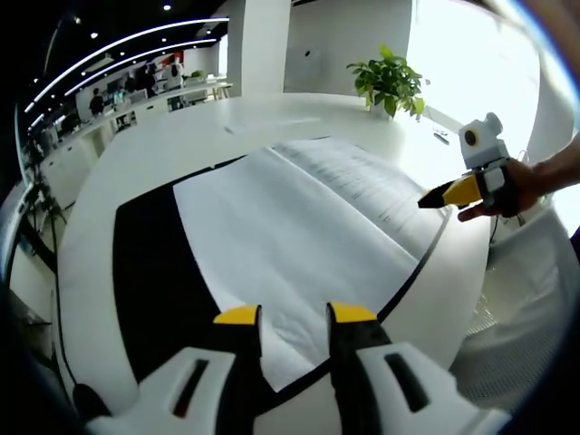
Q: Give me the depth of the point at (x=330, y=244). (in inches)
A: 8 inches.
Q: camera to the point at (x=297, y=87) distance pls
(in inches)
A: 116 inches.
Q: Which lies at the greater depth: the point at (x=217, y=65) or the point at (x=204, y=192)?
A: The point at (x=217, y=65).
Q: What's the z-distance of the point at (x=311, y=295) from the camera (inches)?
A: 6 inches.
